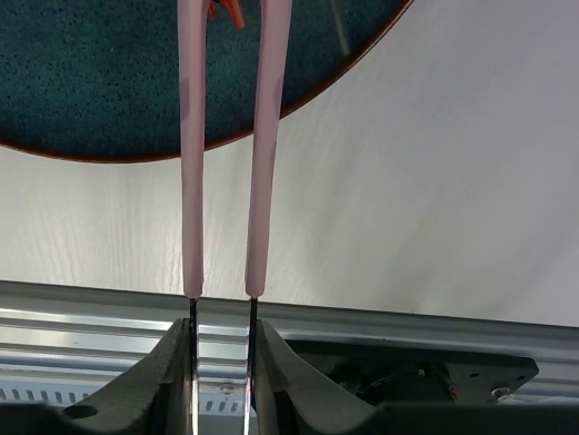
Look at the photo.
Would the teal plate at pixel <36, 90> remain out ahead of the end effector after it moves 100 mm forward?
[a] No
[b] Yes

[a] No

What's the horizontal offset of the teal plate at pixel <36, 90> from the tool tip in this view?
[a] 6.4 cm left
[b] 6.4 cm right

[a] 6.4 cm left

